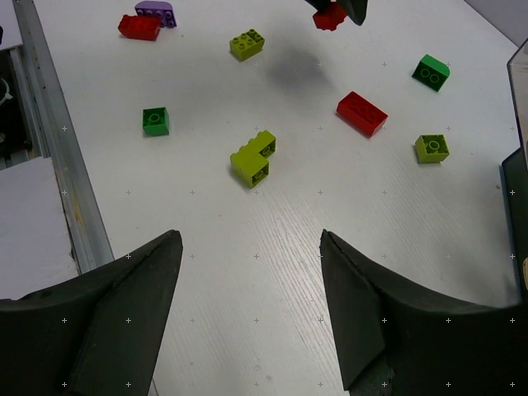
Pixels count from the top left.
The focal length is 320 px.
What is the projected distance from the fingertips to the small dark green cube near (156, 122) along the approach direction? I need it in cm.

28 cm.

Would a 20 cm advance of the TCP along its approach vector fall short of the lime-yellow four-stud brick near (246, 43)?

Yes.

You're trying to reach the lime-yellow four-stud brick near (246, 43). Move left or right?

Left.

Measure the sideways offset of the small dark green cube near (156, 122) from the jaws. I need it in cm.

14 cm to the left.

